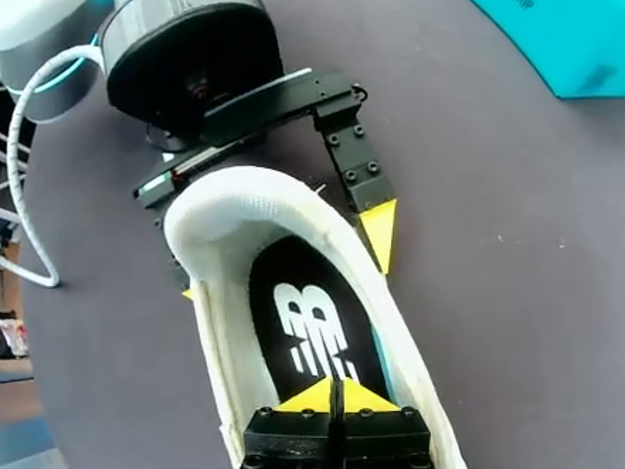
The black insole at pixel (311, 333) lies at roughly 0.131 m from the camera.
The spot at pixel (329, 111) is at a depth of 0.135 m.
The distance from the camera to the spot at pixel (560, 384) comes out to 0.138 m.
